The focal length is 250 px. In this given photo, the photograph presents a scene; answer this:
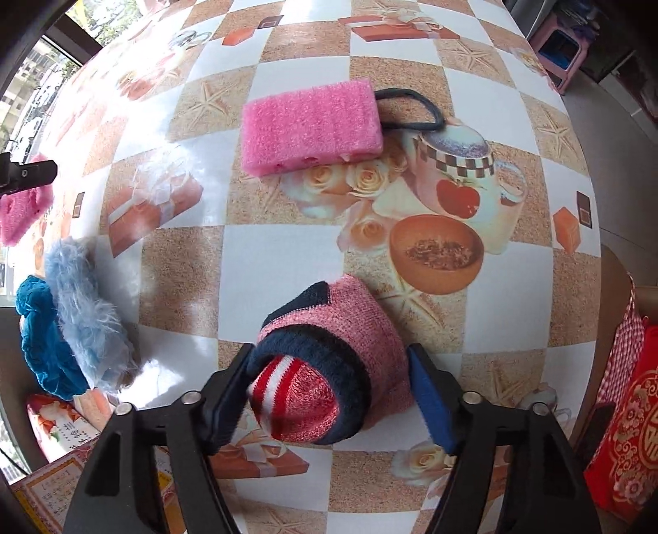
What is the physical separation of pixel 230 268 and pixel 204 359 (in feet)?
0.178

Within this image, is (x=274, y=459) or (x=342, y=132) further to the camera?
(x=274, y=459)

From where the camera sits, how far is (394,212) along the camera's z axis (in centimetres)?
12.0

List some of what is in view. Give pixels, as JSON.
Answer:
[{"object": "red cushion", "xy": [629, 431]}, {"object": "printed packet", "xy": [62, 427]}, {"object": "blue scrunchie", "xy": [41, 337]}, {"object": "black hair tie", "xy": [411, 109]}]

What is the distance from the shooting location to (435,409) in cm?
7.4

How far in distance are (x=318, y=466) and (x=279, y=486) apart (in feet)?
0.118

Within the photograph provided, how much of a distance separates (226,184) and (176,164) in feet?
0.155

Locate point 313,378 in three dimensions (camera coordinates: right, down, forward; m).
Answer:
(-0.007, 0.036, 0.090)

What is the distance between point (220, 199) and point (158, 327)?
87mm

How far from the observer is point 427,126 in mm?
113

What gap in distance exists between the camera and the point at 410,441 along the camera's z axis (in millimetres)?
117

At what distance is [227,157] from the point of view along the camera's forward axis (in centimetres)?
12.7

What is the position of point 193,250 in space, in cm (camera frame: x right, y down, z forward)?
(-7.8, -1.7, 12.8)

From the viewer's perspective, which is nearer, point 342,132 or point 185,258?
point 342,132

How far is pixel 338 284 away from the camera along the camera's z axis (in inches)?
4.39

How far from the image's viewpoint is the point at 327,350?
0.286 ft

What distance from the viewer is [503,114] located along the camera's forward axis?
0.114 meters
